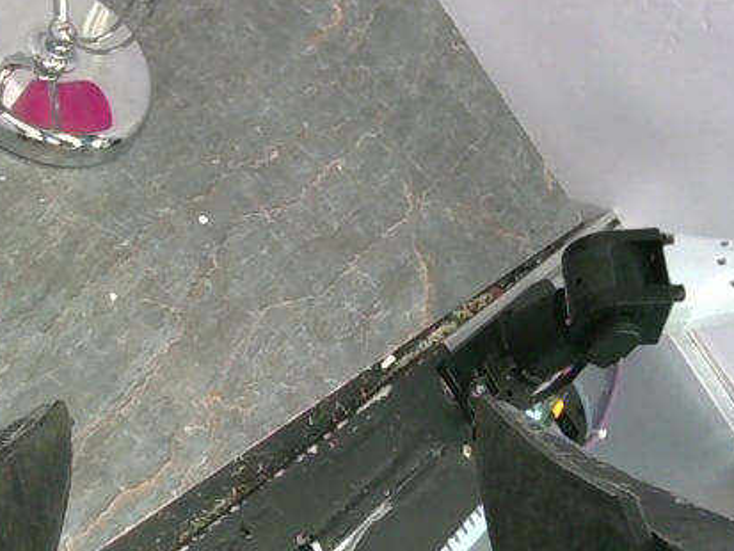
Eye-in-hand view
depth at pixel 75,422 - 409 mm
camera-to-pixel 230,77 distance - 616 mm
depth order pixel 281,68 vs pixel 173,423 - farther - pixel 281,68
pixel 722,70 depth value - 806 mm
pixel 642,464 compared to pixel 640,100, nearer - pixel 642,464
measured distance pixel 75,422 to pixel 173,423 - 60 mm
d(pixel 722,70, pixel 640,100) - 81 mm
